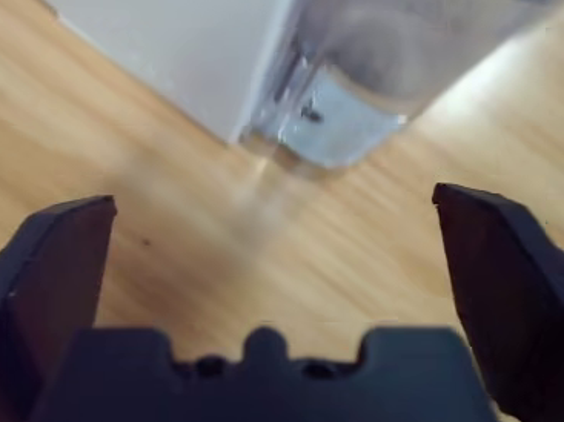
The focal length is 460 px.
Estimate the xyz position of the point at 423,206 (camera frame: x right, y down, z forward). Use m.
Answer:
(0.088, -0.003, 0.290)

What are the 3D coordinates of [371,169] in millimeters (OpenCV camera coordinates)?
(55, -26, 288)

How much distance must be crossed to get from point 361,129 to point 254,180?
0.08 metres

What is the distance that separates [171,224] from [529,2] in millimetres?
185

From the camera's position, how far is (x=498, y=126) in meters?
0.32

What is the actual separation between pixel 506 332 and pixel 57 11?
278 millimetres

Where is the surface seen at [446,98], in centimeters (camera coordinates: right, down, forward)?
(11.2, -7.7, 31.9)

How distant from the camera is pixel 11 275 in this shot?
7.5 centimetres

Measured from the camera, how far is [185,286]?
0.782 ft

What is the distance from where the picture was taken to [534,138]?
32.8 centimetres

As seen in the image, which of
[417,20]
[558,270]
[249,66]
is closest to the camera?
[558,270]

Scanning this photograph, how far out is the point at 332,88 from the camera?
0.19 metres

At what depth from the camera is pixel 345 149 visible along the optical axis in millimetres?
237

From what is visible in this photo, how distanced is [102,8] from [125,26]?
1.5 cm

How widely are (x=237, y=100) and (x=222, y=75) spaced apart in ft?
0.05

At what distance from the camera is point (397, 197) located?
287 mm

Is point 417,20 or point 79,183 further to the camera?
point 79,183

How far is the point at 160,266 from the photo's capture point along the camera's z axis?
23.8cm

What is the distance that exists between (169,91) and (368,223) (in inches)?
5.43

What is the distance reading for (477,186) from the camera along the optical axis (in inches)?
12.00

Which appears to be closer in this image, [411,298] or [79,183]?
[79,183]

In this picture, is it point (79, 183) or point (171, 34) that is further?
point (79, 183)

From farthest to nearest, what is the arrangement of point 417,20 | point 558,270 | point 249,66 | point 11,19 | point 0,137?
point 11,19 → point 0,137 → point 249,66 → point 417,20 → point 558,270
